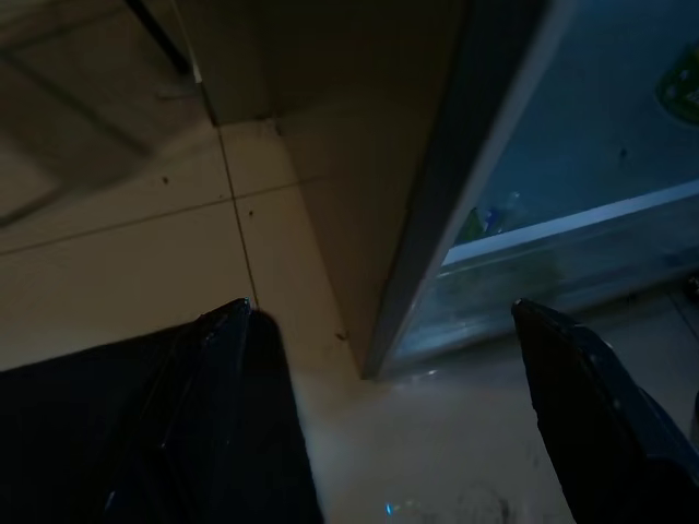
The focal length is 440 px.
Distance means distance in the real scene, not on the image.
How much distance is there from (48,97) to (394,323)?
2.895 feet

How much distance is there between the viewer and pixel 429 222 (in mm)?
213

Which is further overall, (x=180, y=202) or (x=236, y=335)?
(x=180, y=202)

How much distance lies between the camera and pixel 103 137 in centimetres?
82.4

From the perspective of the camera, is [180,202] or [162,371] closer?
[162,371]

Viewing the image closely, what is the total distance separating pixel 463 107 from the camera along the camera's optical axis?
0.478ft

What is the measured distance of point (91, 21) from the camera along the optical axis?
0.93m

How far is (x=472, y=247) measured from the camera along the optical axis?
32.8 centimetres

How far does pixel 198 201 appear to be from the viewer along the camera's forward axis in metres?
0.77

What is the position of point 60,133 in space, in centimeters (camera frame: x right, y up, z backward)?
(-55.2, 24.9, -82.5)

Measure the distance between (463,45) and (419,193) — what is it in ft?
0.25

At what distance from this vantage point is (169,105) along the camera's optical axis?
85.5 cm

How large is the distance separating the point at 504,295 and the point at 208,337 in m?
0.41

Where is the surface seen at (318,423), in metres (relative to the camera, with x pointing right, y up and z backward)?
(-0.042, -0.204, -0.566)

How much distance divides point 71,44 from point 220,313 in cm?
108.3

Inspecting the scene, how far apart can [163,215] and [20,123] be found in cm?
36.3

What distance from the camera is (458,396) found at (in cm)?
58.3

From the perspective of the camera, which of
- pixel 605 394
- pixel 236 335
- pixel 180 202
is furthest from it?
pixel 180 202

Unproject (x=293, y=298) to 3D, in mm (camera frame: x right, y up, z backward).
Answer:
(-86, -51, -660)

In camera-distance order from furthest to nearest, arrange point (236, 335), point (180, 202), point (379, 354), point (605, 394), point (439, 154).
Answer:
point (180, 202), point (379, 354), point (439, 154), point (236, 335), point (605, 394)

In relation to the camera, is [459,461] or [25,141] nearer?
[459,461]

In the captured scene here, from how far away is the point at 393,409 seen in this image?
575 millimetres

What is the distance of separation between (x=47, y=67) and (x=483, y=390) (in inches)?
39.93
